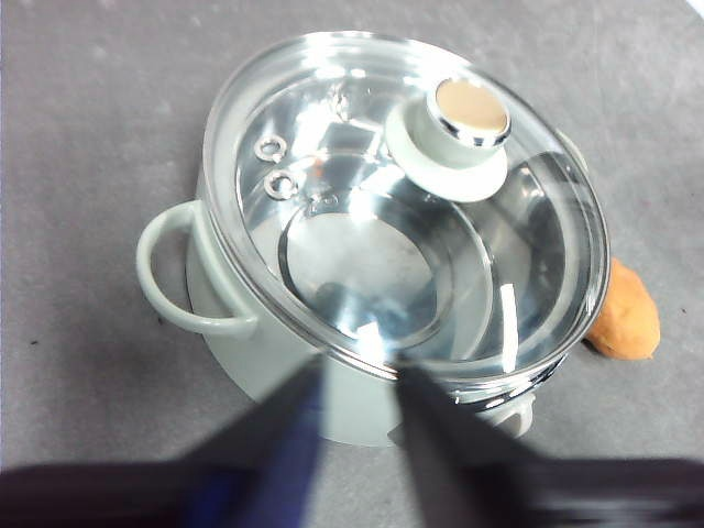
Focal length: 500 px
Estimate how far from the lens the lid at <407, 210> is.
The camera is 40.5 cm from the lid at <407, 210>.
depth from camera for pixel <662, 416>
Roughly 43.0 cm.
What is the distance between the lid at <407, 210> and pixel <66, 37>, measured point to point?
roughly 33.7 cm
I need to know if pixel <477, 471> is closer than 2.9 cm to the camera. Reply YES or NO.
NO
Pixel <592, 129> to pixel <419, 388>, how far?
It's about 60.1 cm.
For this image, determine the depth of pixel <451, 498>.
Approximately 8.3 cm.
Please tell me whether pixel <548, 388> or pixel <419, 388> is farther from the camera.
Pixel <548, 388> is deeper.
I want to know how far pixel <66, 37> is from the camera.
I'd estimate 44.0 cm.
